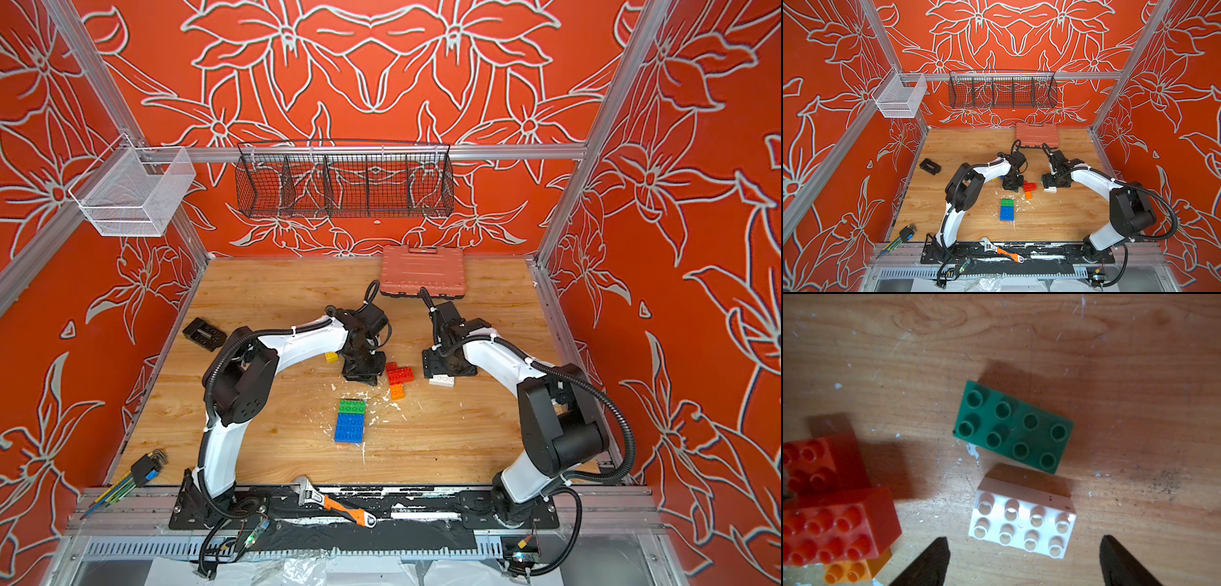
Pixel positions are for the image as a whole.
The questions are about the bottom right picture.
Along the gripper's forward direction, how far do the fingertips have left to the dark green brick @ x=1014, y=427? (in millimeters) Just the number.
36
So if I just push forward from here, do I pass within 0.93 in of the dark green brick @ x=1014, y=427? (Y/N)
N
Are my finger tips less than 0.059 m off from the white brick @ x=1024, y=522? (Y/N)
Y
